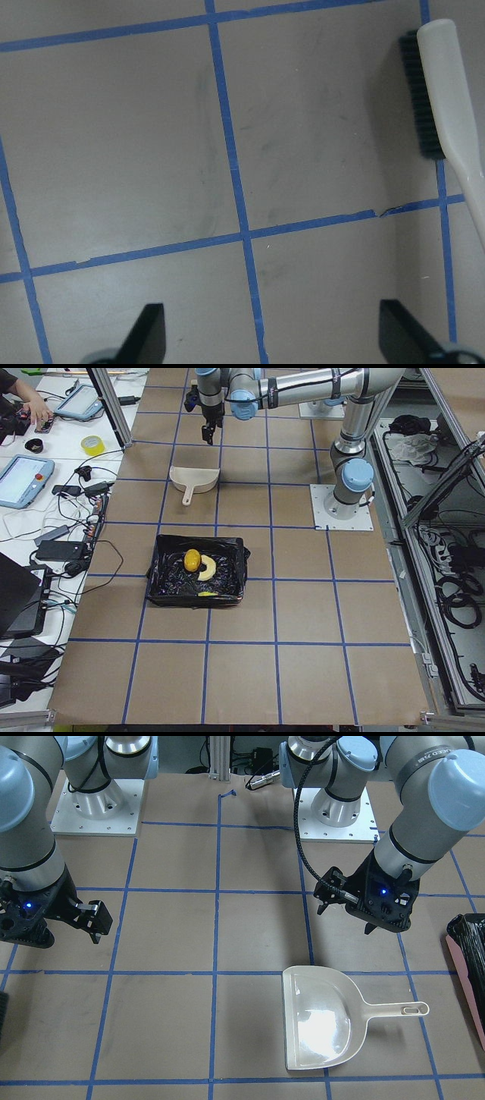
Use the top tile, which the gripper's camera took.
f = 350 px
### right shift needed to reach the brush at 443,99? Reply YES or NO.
YES.

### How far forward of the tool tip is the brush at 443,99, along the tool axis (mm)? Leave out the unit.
202

